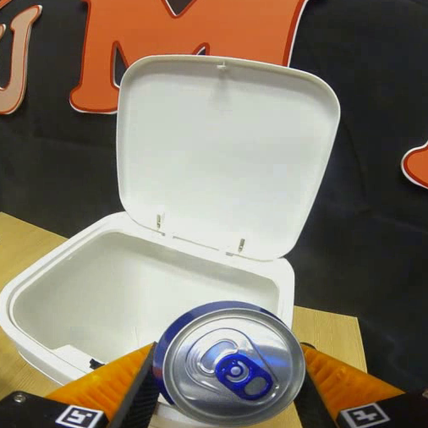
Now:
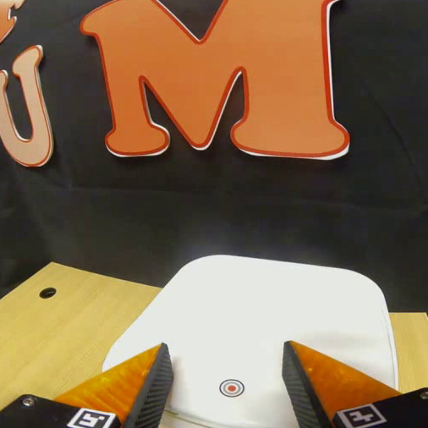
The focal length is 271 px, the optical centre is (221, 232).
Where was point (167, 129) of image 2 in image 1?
hidden
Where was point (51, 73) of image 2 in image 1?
[41, 30]
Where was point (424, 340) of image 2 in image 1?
[350, 346]
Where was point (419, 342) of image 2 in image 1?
[344, 347]
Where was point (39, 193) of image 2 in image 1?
[1, 140]
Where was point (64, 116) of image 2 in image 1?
[41, 70]
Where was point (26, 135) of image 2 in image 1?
[3, 84]
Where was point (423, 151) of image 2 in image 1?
[370, 149]
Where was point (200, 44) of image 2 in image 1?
[175, 18]
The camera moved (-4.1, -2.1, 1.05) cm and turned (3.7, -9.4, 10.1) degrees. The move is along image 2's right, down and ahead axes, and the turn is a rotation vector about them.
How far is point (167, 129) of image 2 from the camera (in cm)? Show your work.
In image 1: hidden, so can't triangulate
Depth by eye ≈ 33.8 cm
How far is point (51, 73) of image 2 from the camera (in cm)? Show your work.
In image 1: (41, 30)
Lens distortion: too large to triangulate
Depth by eye ≈ 30.9 cm
